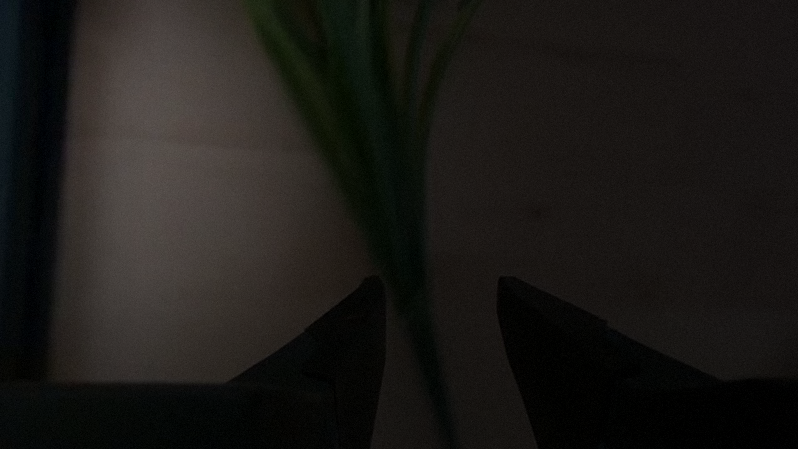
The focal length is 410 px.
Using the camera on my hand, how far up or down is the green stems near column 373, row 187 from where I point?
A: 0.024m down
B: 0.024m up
B: 0.024m up
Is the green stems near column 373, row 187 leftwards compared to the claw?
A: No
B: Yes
B: Yes
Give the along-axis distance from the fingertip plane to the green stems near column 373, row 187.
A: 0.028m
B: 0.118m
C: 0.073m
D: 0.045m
A: 0.028m
